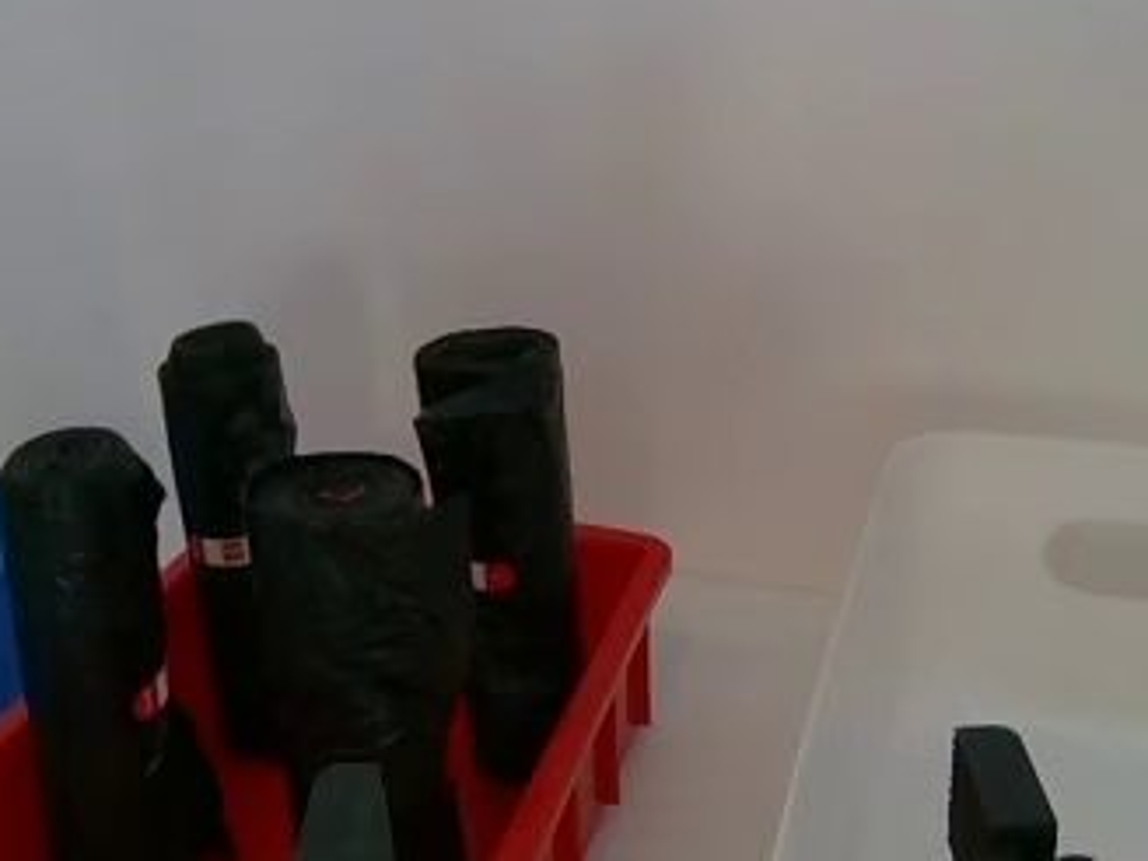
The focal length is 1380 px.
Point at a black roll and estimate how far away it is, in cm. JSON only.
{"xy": [134, 803], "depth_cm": 39.4}
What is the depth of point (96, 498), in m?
0.36
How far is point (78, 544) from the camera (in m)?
0.36
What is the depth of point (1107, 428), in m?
0.55
